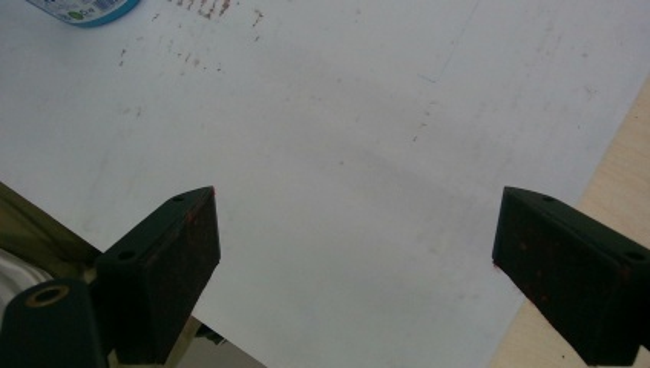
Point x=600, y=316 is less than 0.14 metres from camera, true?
Yes

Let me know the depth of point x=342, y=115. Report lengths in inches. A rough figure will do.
11 inches

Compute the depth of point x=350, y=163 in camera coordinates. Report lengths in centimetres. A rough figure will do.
28 centimetres

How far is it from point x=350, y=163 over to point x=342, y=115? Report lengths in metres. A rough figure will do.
0.04 metres

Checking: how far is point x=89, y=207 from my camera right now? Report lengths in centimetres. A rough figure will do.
31 centimetres

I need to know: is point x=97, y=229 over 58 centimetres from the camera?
No

